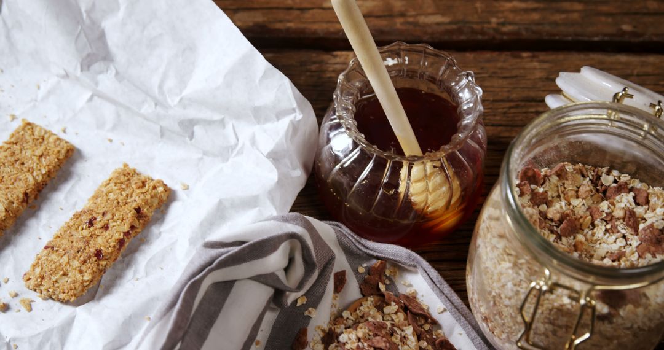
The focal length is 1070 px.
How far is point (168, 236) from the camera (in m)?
0.596
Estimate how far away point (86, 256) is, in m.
0.580
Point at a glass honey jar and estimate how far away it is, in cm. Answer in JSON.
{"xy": [382, 164], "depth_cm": 56.8}
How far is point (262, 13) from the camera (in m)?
0.682
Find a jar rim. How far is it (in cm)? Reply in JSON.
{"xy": [463, 121], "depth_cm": 57.2}
